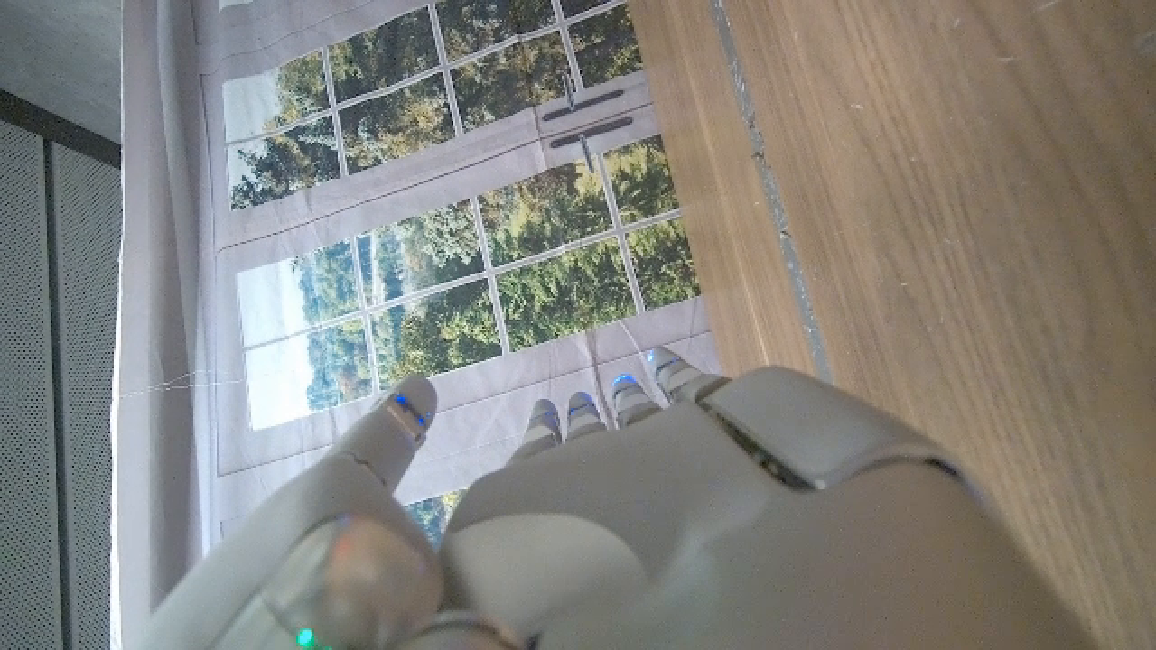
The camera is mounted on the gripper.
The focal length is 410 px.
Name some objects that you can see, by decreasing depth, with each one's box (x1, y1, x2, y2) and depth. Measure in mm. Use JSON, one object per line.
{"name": "window print curtain", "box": [112, 0, 717, 641], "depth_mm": 644}
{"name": "grey tape strip", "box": [710, 0, 833, 383], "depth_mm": 297}

